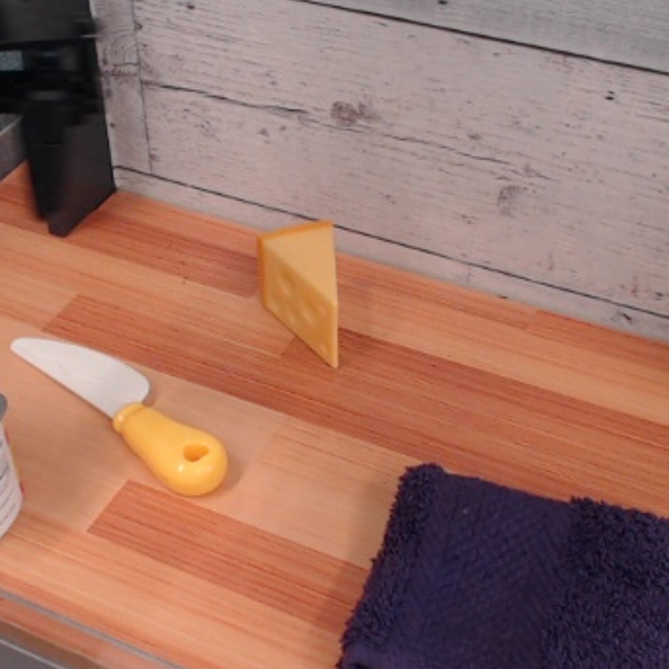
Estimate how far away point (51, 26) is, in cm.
36.7
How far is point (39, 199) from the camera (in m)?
0.399
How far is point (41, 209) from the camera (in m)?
0.403
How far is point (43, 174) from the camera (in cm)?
39.1
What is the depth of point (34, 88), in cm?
37.0
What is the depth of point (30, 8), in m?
0.373
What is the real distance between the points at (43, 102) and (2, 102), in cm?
1.8
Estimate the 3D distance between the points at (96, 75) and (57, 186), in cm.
3.9
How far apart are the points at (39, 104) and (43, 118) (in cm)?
0.5
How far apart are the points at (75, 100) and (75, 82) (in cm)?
0.5
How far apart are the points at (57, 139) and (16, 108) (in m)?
0.016
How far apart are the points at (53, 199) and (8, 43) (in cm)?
5.6
